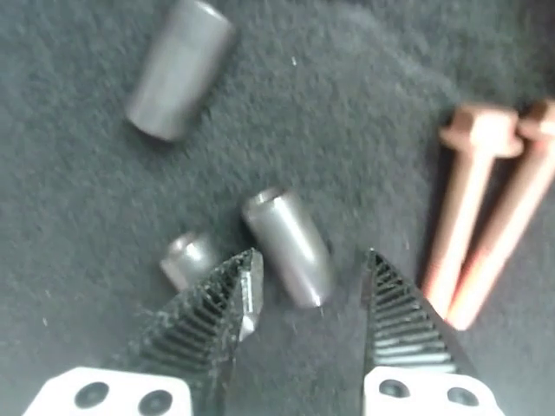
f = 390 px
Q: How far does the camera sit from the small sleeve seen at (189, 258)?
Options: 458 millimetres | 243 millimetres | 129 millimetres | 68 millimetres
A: 129 millimetres
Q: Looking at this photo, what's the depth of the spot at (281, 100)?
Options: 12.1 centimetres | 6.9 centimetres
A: 12.1 centimetres
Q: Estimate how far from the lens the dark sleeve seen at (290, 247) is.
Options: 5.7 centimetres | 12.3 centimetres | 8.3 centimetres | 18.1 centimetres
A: 12.3 centimetres
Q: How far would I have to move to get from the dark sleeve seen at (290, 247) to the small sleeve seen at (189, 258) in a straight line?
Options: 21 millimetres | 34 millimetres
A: 34 millimetres
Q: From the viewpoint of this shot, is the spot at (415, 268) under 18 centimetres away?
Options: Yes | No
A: Yes
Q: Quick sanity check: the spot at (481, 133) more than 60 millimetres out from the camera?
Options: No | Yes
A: Yes
